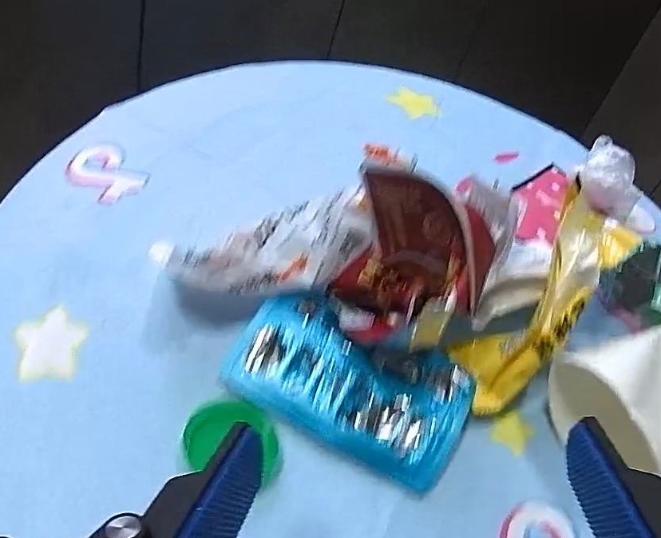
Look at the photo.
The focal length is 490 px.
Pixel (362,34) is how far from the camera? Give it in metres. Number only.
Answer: 0.828
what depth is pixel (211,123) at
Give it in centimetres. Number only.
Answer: 31.5
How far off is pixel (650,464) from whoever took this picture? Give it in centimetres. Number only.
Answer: 16.4
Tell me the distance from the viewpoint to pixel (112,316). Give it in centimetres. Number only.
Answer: 20.7
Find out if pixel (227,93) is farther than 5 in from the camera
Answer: Yes
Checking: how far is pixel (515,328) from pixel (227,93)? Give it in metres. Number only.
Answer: 0.259
